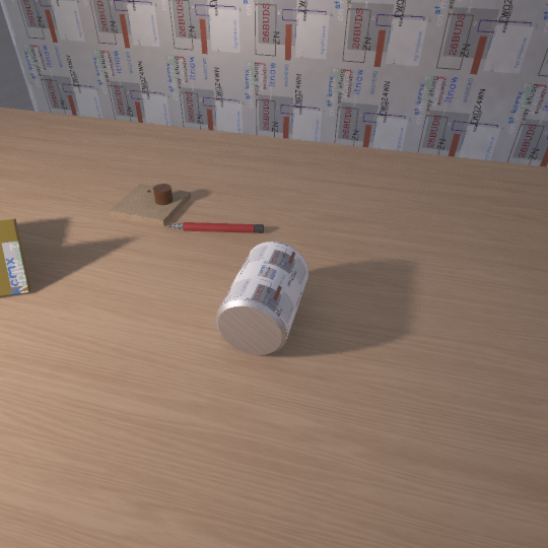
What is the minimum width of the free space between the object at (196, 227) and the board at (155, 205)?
0.4 inches
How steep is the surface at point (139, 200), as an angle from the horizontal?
0°
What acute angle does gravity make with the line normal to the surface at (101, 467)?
0°
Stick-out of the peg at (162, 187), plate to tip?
0.9 inches
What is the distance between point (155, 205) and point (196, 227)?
3.6 inches
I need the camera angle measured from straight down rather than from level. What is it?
52°
